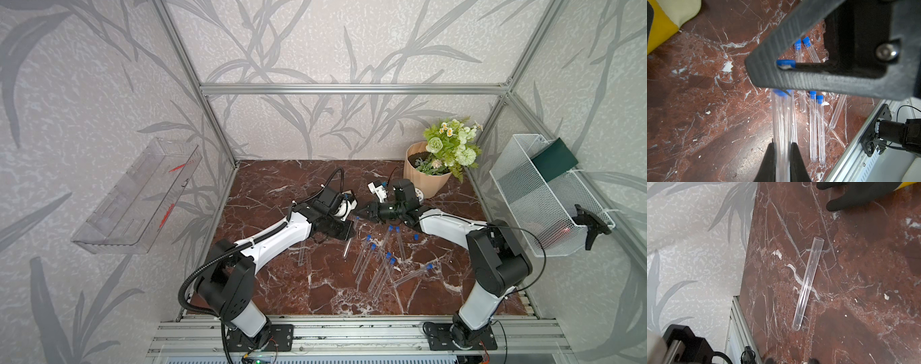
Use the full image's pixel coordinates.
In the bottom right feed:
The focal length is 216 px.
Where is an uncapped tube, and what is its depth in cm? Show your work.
Position in the image: (807, 284)
Edges: (794, 329), (819, 238)
Apparent size = √((819 - 794)² + (329 - 238)²) = 94 px
Physical size ≈ 15.3 cm
Distance = focal length · physical size / apparent size = 216 · 15.3 / 94 = 35.2 cm
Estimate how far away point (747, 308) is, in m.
0.608
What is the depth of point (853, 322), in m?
0.253
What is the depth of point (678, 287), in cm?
66.9
